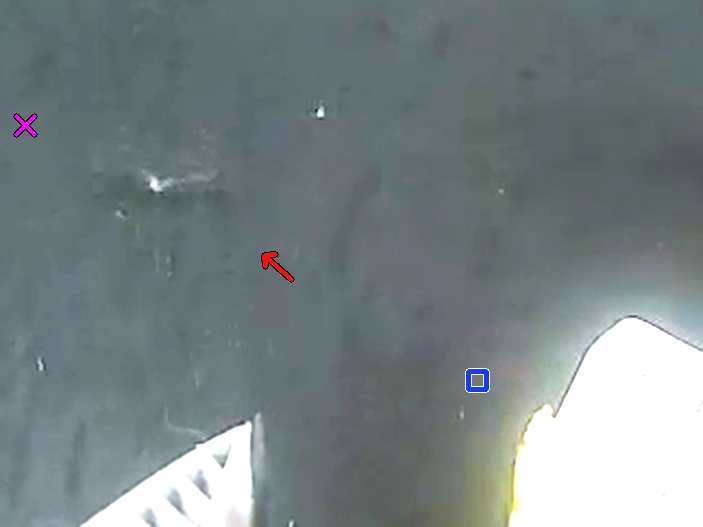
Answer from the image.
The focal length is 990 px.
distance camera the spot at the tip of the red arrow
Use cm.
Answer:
Approx. 21.0 centimetres.
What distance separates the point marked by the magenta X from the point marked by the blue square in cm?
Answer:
Approx. 11.3 centimetres.
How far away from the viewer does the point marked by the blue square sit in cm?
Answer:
Approx. 20.2 centimetres.
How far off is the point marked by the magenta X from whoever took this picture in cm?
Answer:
Approx. 22.0 centimetres.
